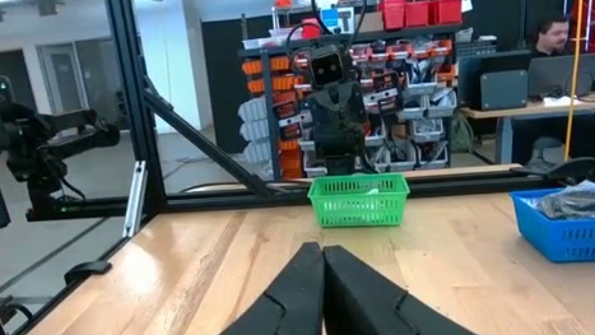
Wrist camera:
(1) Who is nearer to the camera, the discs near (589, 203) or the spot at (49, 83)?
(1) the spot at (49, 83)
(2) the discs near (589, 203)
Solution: (2) the discs near (589, 203)
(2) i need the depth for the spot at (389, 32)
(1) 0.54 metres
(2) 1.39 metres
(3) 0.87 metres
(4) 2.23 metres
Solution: (4) 2.23 metres
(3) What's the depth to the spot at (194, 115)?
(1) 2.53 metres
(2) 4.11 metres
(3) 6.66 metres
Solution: (2) 4.11 metres
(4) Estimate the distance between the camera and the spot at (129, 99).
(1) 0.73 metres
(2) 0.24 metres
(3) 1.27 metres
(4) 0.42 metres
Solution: (1) 0.73 metres
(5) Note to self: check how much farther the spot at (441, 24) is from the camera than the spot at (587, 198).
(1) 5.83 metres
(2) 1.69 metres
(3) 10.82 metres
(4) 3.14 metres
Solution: (2) 1.69 metres
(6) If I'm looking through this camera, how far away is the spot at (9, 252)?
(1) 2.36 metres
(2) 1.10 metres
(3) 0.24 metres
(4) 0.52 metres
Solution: (1) 2.36 metres
